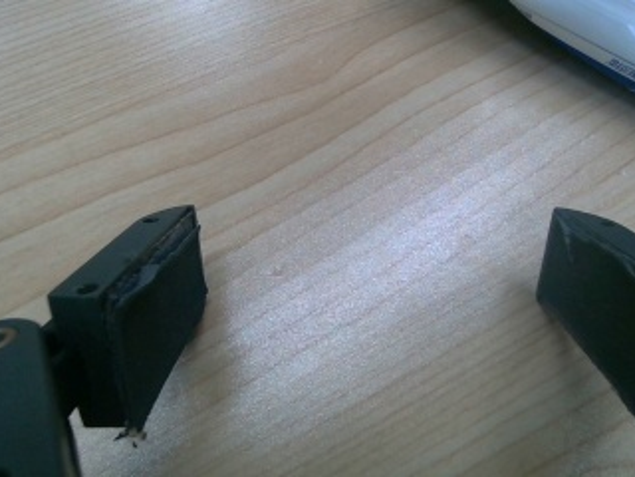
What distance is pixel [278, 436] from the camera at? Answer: It's 9 centimetres away.
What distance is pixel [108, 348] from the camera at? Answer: It's 6 centimetres away.
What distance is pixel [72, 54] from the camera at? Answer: It's 14 centimetres away.
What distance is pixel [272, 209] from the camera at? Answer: It's 12 centimetres away.
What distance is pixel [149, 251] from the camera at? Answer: It's 8 centimetres away.
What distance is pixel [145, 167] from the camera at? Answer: It's 12 centimetres away.
